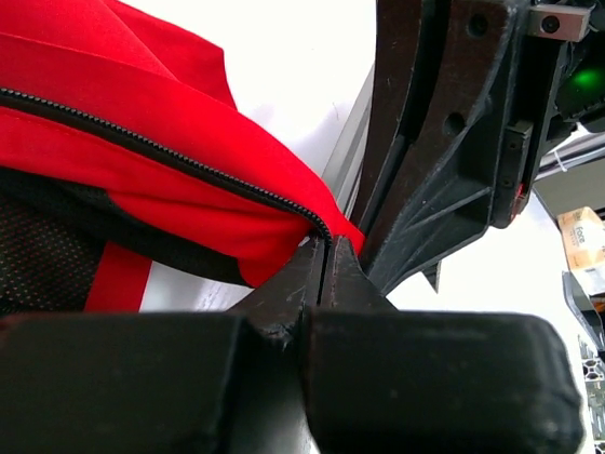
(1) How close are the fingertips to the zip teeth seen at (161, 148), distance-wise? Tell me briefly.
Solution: 6.4 centimetres from the fingertips.
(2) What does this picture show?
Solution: A wrist camera view shows black gripper fingers at the end of a zipper on a red and black fabric item over a white surface, with another black mechanical device next to it.
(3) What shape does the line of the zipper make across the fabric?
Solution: It makes a long, gentle curve that bends downward towards the right.
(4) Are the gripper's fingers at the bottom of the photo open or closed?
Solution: Closed, or nearly so
